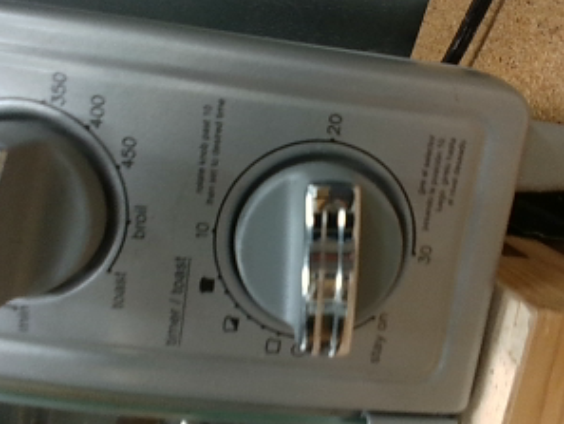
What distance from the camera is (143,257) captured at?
0.401 feet

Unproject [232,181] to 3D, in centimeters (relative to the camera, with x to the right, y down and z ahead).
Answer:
(-1.0, -0.6, 12.0)

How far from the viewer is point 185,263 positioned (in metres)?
0.123

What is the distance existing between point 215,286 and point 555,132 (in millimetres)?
92

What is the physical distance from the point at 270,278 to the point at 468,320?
4.8 cm

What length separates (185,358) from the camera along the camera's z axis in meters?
0.128

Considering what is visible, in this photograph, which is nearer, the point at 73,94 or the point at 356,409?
the point at 73,94

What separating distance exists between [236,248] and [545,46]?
183 mm

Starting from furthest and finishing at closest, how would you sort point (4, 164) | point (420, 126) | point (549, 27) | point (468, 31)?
point (468, 31), point (549, 27), point (420, 126), point (4, 164)

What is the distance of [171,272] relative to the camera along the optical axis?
123 millimetres

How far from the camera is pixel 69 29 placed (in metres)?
0.113

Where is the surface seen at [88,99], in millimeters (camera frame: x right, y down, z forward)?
(-38, -22, 115)

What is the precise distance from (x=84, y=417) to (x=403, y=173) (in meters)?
0.090

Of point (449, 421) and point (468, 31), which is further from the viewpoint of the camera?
point (468, 31)

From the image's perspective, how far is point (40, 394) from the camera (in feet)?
0.426

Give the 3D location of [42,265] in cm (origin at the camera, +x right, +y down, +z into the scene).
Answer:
(-4.7, 1.0, 11.6)

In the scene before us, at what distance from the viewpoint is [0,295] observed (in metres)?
0.107

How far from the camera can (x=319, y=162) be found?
11.9 cm

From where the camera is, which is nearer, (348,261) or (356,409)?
(348,261)

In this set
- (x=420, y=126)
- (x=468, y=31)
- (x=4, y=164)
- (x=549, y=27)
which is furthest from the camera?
(x=468, y=31)

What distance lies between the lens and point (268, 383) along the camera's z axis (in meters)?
0.131

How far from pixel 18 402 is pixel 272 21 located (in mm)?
285

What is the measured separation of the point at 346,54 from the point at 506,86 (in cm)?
3.5
